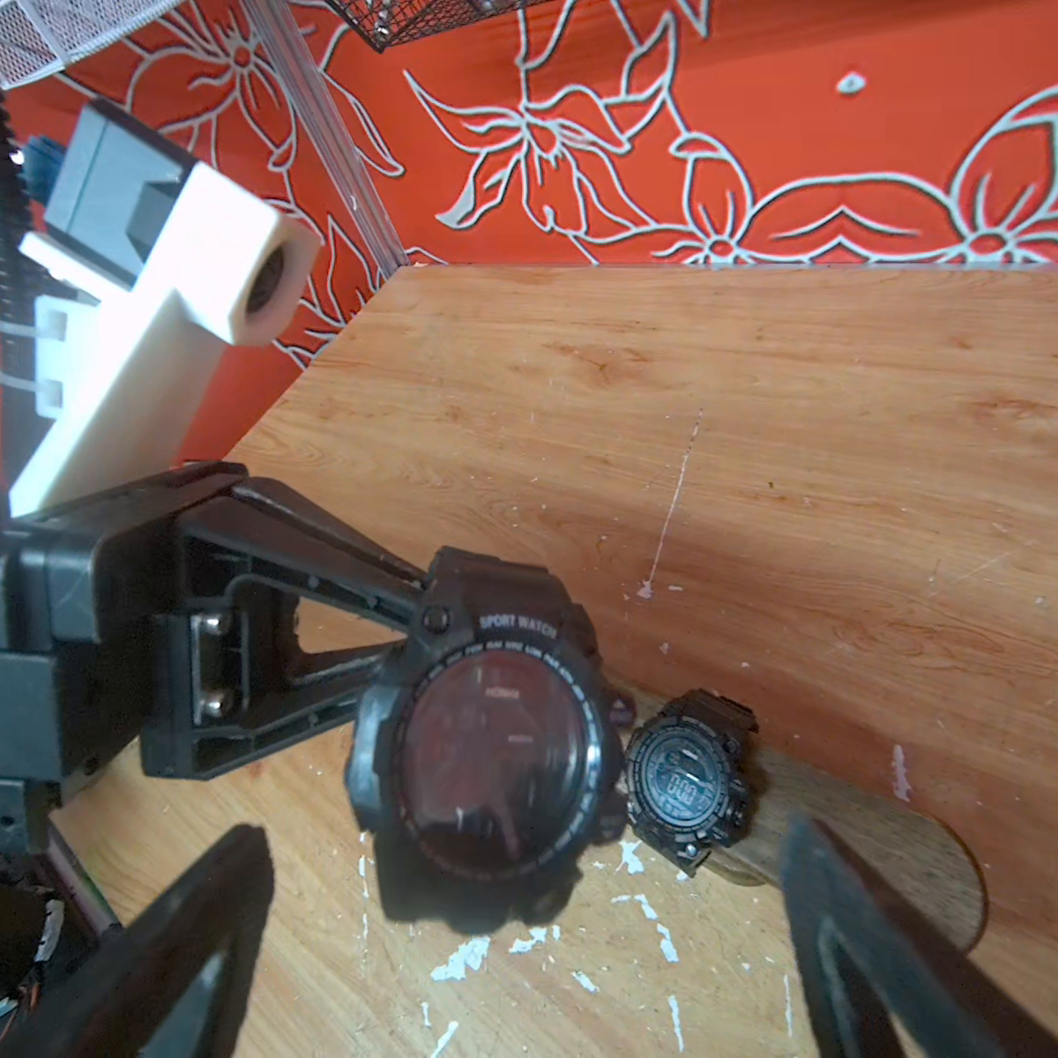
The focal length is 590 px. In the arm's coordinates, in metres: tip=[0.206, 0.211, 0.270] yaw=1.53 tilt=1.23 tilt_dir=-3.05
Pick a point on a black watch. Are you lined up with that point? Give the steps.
Black watch: at (690, 791)
Where the gripper would land if lowered straight down: (712, 1014)
Offset right in the picture: about 0.013 m, after correcting for the viewing angle (in raw pixels, the point is left of the landing spot)
Offset up in the picture: about 0.062 m
Picture right, in the arm's axes = (cos(yaw), sin(yaw)) = (cos(1.53), sin(1.53)) = (0.041, 0.999)
Picture up, in the arm's axes = (-sin(yaw), cos(yaw)) = (-0.999, 0.041)
Move = offset right * picture right + offset up * picture up = 0.013 * (0.041, 0.999) + 0.062 * (-0.999, 0.041) = (-0.061, 0.016) m
Target = tip + move = (0.206, 0.211) + (-0.061, 0.016) = (0.145, 0.227) m
Distance to move = sqrt((-0.061)^2 + 0.016^2) = 0.063 m
Lined up (within 0.02 m)? 0.063 >= 0.02, so no
